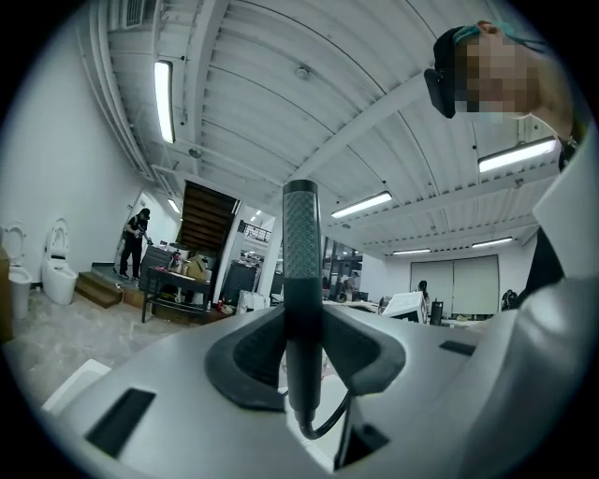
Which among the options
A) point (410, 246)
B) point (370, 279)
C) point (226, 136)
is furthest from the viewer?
point (370, 279)

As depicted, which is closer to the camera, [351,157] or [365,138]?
[365,138]

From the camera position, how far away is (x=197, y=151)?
4.908ft

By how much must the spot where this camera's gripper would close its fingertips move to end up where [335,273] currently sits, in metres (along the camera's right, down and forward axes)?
(1.525, 1.444, 5.764)

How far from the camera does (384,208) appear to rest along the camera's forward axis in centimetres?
254.1

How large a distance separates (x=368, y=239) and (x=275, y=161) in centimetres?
369.4

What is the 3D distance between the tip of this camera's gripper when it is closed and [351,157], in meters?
2.034

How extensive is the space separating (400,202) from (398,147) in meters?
1.244

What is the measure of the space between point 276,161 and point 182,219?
9.970ft

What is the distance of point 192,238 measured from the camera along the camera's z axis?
361.2 cm

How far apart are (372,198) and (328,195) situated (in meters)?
0.867

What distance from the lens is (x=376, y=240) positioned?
4260 millimetres

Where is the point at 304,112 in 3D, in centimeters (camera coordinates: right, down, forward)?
(5.1, -134.9, 120.4)

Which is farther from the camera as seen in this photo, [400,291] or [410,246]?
[400,291]

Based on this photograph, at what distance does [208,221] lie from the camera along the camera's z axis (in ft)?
11.160

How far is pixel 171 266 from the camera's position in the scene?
6.489 ft

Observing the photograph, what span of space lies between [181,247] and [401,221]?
5.081m

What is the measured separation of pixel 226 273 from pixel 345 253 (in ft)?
15.395

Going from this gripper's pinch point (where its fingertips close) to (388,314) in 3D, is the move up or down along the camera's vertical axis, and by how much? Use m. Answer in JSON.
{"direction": "down", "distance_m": 0.069}

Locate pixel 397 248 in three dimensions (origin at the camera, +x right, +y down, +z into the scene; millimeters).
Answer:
(3228, 313, 4132)

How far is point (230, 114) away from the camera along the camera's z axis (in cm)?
126.4

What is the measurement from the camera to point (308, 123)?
133.5 cm

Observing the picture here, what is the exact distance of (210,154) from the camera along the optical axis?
1966 mm

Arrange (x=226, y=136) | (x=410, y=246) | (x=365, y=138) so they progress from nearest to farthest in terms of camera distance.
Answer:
1. (x=365, y=138)
2. (x=226, y=136)
3. (x=410, y=246)

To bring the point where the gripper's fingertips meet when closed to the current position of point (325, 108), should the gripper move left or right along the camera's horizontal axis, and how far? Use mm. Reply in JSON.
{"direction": "right", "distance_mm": 250}

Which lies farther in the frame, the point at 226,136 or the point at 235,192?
the point at 235,192

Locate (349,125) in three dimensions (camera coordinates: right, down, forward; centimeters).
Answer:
(52.6, -120.2, 121.1)
